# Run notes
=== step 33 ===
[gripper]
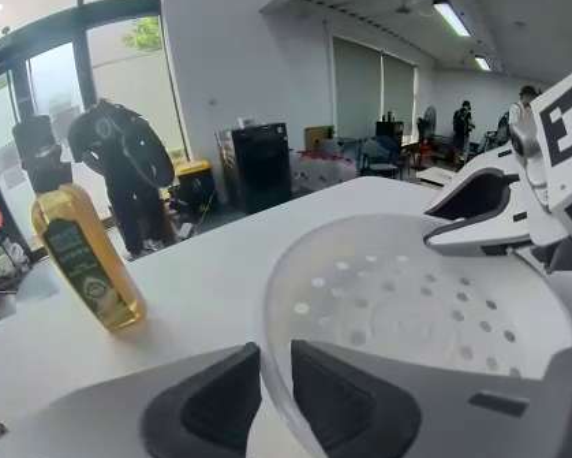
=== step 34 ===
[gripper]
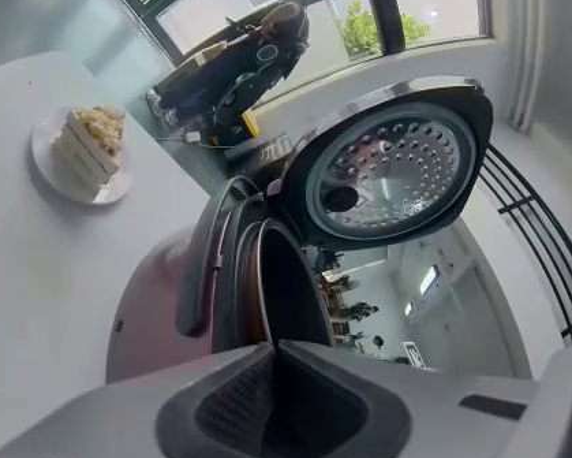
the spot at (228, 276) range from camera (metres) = 0.12
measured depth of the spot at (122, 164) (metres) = 0.26
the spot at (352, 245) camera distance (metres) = 0.34
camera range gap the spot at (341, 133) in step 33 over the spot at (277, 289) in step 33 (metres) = 3.24
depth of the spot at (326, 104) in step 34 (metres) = 2.42
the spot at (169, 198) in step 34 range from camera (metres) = 0.35
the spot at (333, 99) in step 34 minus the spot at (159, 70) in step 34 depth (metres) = 0.74
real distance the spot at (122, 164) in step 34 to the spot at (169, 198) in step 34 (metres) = 0.11
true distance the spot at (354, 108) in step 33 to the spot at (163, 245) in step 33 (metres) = 3.65
